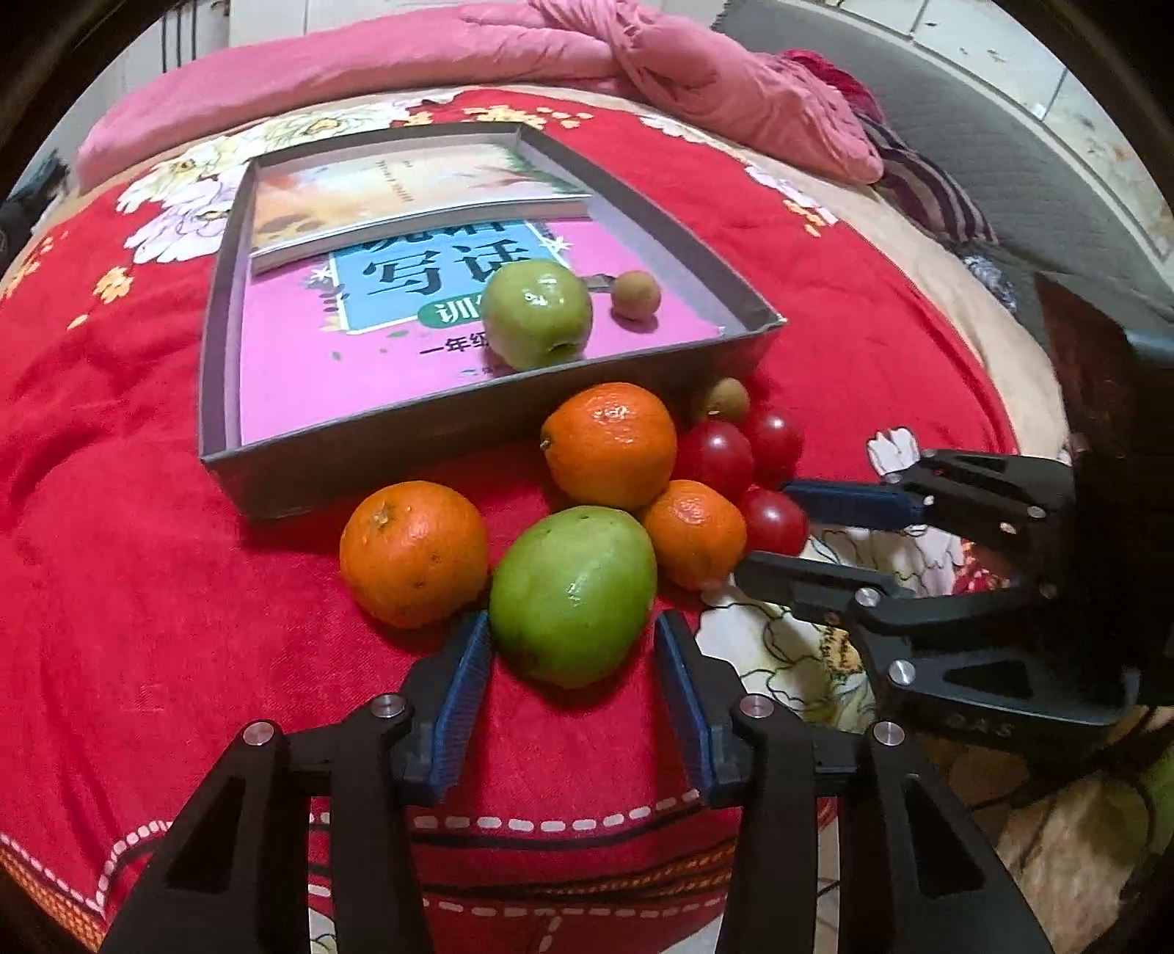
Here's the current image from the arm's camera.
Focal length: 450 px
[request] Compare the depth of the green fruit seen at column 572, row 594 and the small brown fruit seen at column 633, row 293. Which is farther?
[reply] The small brown fruit
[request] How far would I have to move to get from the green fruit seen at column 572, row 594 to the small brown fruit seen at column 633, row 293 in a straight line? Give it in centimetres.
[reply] 14.2 centimetres
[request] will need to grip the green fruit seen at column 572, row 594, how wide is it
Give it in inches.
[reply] 1.6 inches
